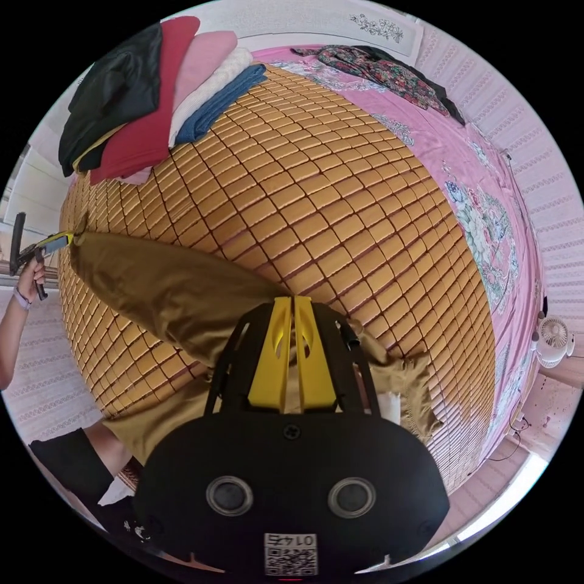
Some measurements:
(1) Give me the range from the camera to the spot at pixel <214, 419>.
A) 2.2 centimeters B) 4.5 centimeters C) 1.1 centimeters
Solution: B
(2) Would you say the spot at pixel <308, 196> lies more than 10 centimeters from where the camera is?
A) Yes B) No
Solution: A
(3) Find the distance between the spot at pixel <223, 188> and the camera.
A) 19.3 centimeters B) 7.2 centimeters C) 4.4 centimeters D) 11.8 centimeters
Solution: A
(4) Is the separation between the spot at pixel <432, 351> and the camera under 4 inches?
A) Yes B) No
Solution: B
